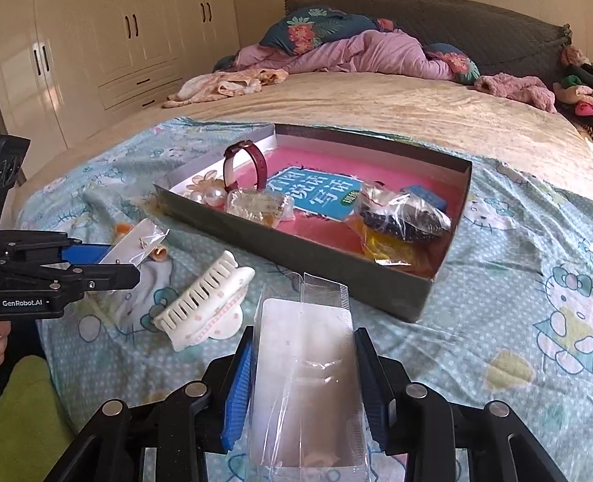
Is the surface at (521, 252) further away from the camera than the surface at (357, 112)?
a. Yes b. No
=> b
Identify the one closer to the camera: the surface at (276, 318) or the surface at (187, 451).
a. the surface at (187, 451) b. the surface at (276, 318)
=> a
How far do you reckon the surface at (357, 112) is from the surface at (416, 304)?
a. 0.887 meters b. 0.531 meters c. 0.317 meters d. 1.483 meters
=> b
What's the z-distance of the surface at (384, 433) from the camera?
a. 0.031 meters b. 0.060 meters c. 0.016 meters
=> b
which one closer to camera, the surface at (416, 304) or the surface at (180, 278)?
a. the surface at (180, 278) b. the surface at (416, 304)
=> b
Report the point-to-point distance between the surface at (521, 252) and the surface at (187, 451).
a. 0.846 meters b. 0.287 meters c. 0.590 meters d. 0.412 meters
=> b
